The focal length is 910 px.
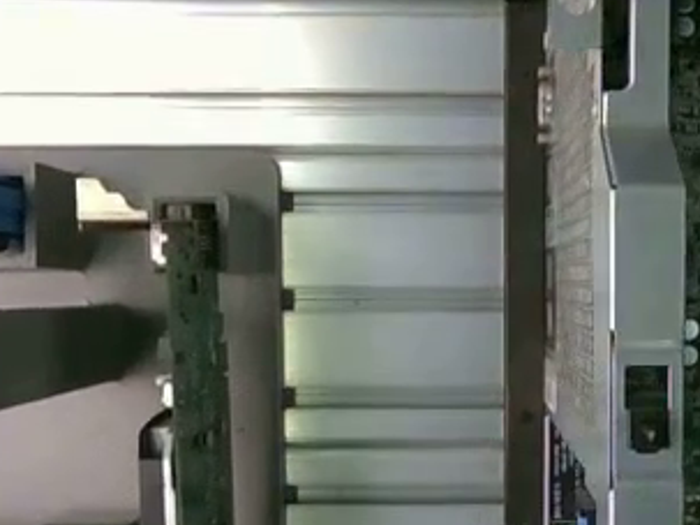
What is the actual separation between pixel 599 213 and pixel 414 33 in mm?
182

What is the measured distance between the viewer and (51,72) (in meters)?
0.391

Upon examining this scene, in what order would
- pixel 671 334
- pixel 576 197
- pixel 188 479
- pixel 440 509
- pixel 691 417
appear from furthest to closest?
1. pixel 440 509
2. pixel 691 417
3. pixel 188 479
4. pixel 576 197
5. pixel 671 334

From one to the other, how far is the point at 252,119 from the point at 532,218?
0.120 meters

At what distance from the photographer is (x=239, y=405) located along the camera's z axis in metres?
0.374

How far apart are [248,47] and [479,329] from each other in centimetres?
14.7

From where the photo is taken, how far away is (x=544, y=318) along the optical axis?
0.346 meters

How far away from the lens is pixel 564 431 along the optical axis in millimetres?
281

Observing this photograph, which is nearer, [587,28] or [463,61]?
[587,28]

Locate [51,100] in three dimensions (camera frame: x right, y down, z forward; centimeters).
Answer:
(-11.9, -6.5, 39.1)

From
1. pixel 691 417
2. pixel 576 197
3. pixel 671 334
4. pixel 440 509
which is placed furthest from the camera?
pixel 440 509

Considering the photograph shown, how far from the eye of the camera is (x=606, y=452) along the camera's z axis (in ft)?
0.654

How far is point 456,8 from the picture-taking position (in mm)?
368

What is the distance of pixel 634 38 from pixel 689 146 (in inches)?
5.56

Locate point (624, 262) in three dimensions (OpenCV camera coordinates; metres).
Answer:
(0.061, 0.000, 0.196)

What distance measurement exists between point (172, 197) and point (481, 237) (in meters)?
0.122

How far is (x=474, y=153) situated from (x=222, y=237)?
10.6cm

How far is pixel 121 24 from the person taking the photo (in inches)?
15.26

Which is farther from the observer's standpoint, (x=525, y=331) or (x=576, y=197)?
(x=525, y=331)

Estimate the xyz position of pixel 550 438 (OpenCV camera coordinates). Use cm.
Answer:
(7.8, 6.9, 34.6)

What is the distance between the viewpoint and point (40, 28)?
0.392m

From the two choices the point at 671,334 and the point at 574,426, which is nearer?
the point at 671,334

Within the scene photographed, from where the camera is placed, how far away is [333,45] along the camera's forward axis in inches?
14.77
